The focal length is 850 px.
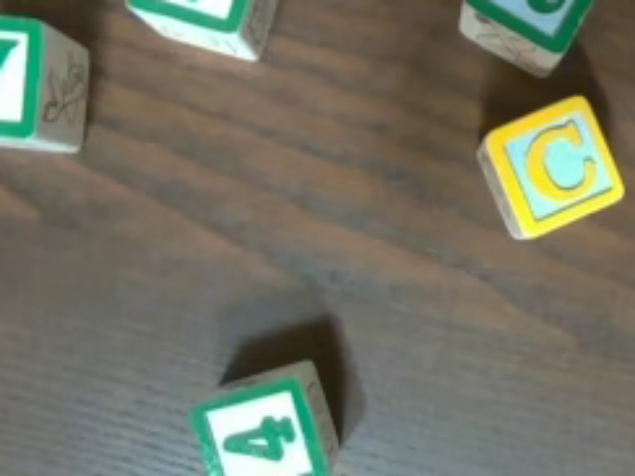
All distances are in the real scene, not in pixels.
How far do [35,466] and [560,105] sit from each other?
0.599 feet

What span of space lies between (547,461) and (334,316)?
77 mm

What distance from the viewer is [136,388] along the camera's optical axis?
259mm

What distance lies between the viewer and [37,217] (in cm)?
26.4

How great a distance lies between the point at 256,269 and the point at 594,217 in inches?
3.98

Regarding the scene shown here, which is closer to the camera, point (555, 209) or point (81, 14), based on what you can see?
point (555, 209)

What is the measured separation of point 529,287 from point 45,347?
5.59 inches

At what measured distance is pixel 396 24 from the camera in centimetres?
25.2

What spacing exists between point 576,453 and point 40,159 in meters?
0.18

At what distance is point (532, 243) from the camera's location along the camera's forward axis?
24.5 centimetres

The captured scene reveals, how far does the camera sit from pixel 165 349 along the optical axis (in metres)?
0.26

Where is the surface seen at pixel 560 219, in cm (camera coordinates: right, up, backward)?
(6.4, 0.5, -21.5)

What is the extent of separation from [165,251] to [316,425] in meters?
0.07

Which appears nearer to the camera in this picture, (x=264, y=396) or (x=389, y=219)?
(x=264, y=396)

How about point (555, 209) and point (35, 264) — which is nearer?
point (555, 209)

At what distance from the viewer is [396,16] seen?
25.2 centimetres

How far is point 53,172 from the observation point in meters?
0.26

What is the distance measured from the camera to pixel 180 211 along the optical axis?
0.26 metres

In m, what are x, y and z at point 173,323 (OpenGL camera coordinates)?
(-0.040, -0.025, -0.258)

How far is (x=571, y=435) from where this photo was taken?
0.795 ft

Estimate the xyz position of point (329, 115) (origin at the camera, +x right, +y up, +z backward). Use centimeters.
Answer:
(0.5, 3.6, -25.4)
